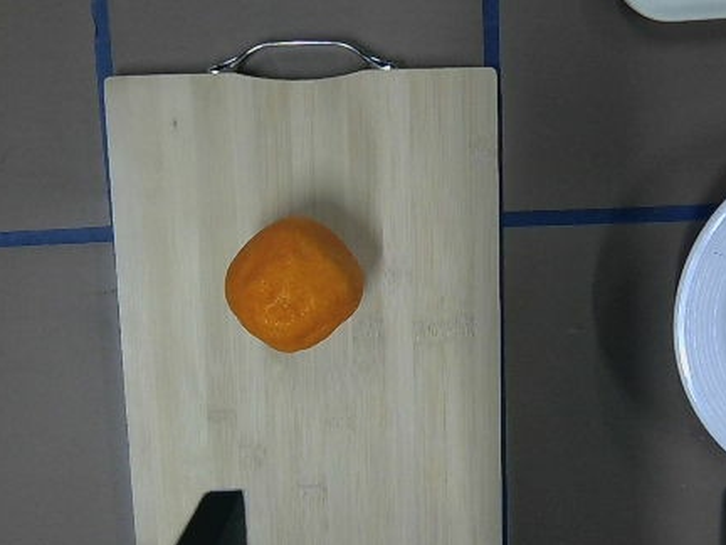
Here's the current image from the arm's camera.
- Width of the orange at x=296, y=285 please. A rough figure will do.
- 8 cm.
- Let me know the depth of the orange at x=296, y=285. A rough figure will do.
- 42 cm.
